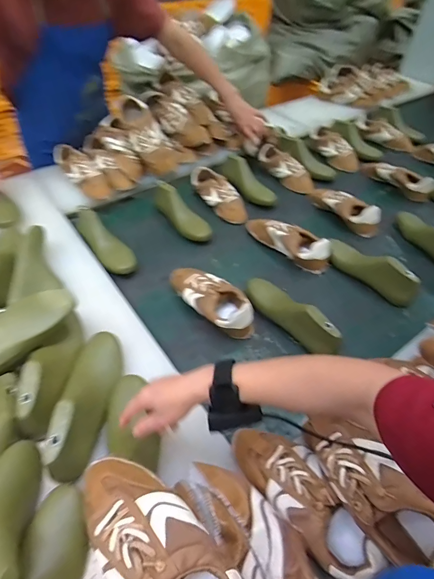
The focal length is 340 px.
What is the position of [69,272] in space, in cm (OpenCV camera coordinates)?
(-35.6, -4.2, 83.4)

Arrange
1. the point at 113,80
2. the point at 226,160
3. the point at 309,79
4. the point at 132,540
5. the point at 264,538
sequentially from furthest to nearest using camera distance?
the point at 309,79, the point at 113,80, the point at 226,160, the point at 264,538, the point at 132,540

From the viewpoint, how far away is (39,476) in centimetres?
49.5

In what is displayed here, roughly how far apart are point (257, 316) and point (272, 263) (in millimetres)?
195

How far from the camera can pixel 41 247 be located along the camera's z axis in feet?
2.61

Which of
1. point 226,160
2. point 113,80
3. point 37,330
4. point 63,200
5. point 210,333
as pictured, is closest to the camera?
point 37,330

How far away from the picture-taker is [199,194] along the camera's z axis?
1107mm

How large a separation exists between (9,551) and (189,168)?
1.01m

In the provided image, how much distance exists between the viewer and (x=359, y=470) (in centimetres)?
44.3

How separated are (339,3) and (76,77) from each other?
62.55 inches

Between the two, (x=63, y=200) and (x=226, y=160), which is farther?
(x=226, y=160)

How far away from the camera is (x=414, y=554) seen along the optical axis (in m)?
0.42

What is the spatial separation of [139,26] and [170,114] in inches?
9.54

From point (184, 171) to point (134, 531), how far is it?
98.3 centimetres

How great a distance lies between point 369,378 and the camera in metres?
0.36

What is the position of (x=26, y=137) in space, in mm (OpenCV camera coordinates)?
(-638, -509, 1156)

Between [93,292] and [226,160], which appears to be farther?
[226,160]

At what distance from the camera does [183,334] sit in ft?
2.50

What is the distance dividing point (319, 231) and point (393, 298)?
1.268 ft

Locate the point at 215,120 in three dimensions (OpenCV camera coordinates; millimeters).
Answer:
(-4, -619, 1262)

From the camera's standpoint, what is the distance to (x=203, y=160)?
1169 mm

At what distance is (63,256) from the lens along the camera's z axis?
2.852ft

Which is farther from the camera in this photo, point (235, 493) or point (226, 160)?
point (226, 160)
